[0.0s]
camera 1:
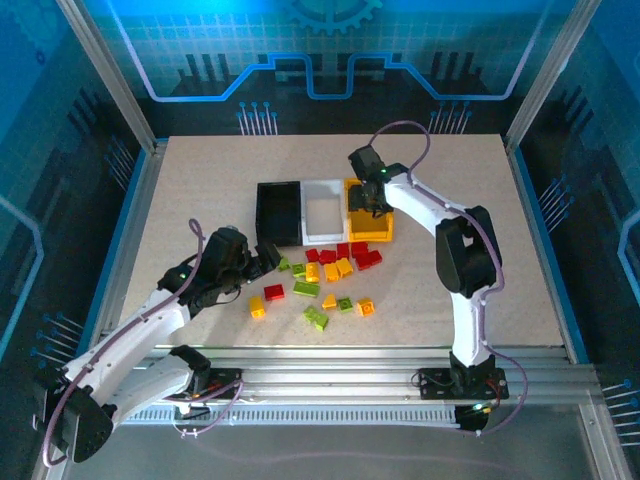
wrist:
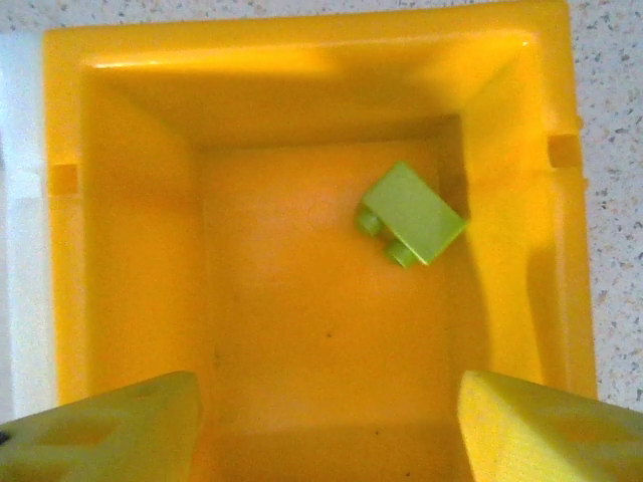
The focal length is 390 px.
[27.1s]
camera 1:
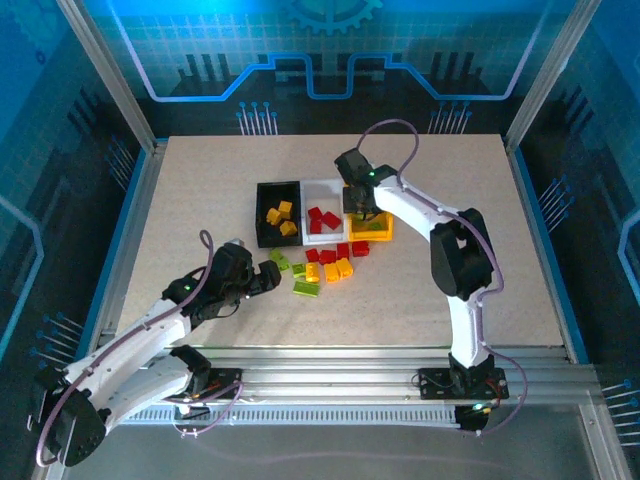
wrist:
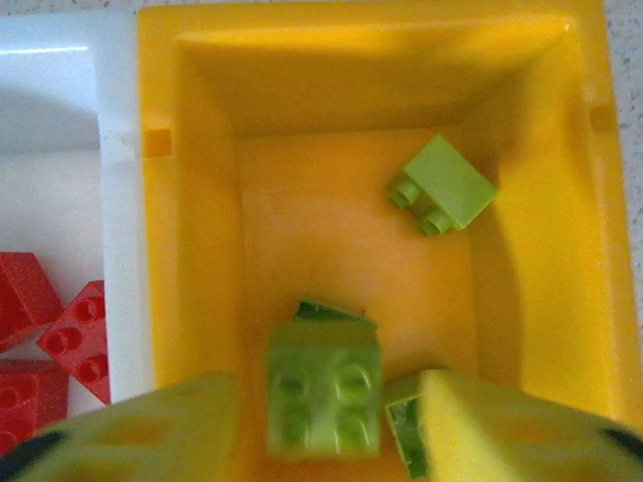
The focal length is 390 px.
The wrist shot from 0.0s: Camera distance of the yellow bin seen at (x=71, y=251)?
About 3.5 in.
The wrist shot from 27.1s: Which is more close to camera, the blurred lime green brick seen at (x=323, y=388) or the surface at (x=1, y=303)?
The blurred lime green brick seen at (x=323, y=388).
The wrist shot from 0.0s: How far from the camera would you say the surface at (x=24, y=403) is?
About 3.6 in.
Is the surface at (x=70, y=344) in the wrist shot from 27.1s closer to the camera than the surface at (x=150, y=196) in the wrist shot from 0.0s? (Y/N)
N.
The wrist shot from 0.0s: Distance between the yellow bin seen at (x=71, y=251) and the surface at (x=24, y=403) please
About 1.5 in.
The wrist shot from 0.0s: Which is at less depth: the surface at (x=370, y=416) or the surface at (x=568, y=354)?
The surface at (x=568, y=354).
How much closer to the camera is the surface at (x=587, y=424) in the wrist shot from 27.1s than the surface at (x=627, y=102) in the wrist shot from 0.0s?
3.9 in.
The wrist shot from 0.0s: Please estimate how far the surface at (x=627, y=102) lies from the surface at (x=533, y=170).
About 4.4 in.
